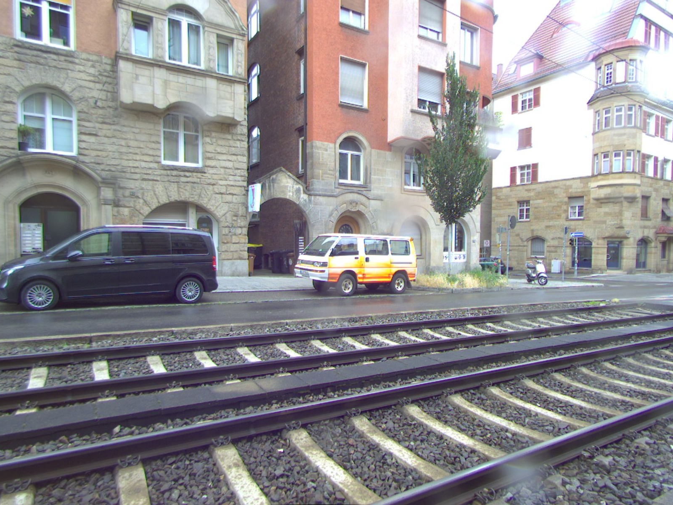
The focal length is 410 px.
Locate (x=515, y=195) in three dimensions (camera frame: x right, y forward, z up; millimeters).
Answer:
(16813, 39707, 5183)

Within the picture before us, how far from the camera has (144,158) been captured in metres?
14.1

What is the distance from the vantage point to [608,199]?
33.0m

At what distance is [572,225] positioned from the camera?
116 feet

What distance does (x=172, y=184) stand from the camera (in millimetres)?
14670

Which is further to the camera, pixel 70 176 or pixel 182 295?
pixel 70 176

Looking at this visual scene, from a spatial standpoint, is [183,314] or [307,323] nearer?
[307,323]

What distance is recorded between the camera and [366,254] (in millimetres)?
13695

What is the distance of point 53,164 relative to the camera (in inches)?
502

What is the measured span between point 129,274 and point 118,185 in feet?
17.5

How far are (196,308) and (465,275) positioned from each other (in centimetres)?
1074

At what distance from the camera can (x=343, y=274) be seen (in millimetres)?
13303

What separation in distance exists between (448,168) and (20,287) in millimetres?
14858

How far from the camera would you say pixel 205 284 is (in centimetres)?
1076

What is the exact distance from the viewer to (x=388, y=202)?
792 inches

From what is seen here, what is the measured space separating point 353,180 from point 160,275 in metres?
11.3

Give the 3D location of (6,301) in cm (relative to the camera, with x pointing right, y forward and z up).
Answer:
(-759, 926, -109)

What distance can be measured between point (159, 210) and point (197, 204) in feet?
4.54

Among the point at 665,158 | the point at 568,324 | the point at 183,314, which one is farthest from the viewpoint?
the point at 665,158

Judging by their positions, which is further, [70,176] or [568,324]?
[70,176]

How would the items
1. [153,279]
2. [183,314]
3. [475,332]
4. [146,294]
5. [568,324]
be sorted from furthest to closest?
[146,294] > [153,279] > [568,324] > [183,314] > [475,332]

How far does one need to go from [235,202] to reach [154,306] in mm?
7007

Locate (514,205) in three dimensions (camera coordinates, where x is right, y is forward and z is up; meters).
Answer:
(16.85, 39.91, 4.30)
